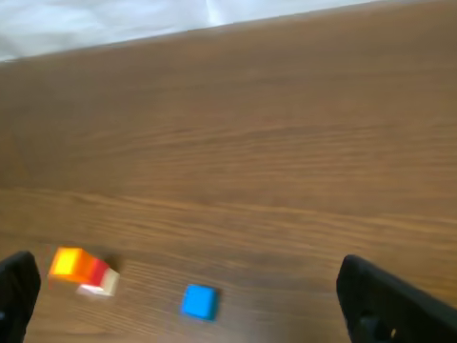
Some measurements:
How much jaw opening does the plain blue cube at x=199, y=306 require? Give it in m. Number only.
0.030
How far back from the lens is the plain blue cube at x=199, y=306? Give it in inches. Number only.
11.4
